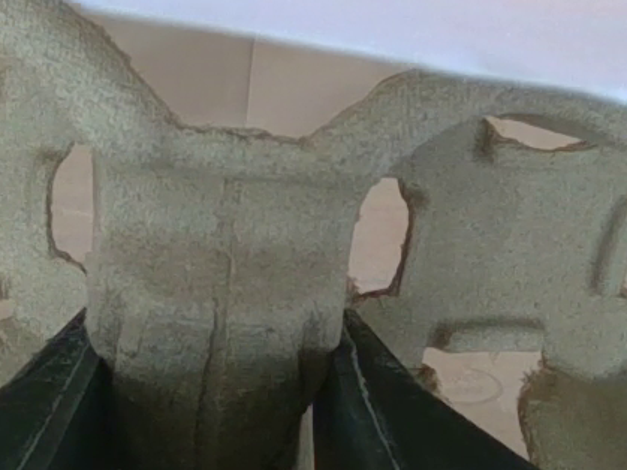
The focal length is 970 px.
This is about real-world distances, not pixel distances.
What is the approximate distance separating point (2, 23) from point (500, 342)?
10.5 cm

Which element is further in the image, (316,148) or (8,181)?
(8,181)

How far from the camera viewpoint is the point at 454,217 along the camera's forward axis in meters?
0.154

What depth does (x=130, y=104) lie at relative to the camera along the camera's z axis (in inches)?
3.98

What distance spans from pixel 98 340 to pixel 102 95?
0.106 feet

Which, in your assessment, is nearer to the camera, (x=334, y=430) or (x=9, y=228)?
(x=334, y=430)

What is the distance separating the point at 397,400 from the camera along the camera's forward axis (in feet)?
0.337

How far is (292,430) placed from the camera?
12.6cm

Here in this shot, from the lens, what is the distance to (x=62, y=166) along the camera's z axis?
0.143 meters

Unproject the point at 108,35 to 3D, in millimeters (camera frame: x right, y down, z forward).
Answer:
(-22, -21, 100)

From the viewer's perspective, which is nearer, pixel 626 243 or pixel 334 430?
pixel 334 430

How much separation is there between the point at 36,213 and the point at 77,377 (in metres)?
0.050

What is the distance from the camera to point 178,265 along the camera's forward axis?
11.1 cm

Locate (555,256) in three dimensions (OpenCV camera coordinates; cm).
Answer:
(3.9, 0.3, 16.1)

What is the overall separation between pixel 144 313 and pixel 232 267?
0.012 meters

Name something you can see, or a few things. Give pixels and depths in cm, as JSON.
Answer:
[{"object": "pulp tray", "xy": [211, 231], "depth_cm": 10.9}]

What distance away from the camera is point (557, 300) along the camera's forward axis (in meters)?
0.167

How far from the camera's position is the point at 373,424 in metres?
0.097
